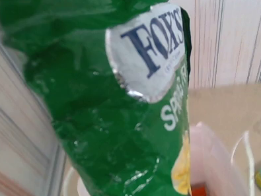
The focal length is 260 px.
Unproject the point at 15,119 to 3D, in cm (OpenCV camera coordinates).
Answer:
(-24.0, 4.6, 55.9)

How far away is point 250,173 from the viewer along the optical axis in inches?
19.31

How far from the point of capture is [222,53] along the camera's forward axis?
60.1 centimetres

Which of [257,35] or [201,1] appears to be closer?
[201,1]

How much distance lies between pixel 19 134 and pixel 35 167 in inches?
3.94

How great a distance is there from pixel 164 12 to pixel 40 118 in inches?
25.57

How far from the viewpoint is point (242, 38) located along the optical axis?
0.57 meters

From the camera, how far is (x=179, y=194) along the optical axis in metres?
0.06

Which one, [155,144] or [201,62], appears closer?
[155,144]

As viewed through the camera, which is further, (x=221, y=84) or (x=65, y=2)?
(x=221, y=84)

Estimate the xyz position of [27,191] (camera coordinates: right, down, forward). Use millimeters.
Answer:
(-221, 201, 570)

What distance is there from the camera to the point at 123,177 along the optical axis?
0.06 metres

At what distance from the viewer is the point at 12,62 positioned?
57.3 centimetres

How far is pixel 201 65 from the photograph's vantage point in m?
0.63

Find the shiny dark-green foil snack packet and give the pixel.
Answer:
(117,125)

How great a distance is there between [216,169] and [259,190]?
0.703ft

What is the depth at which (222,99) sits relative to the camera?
2.139 ft
